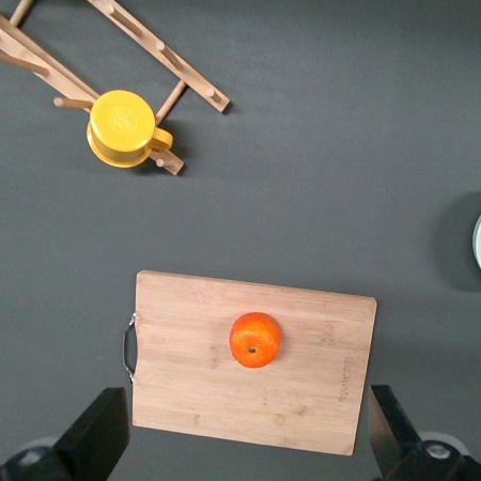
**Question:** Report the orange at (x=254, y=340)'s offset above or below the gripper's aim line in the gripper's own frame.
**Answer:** 0.073 m down

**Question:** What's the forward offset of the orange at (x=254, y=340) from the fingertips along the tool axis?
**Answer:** About 0.347 m

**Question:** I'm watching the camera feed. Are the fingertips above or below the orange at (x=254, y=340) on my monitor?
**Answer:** Below

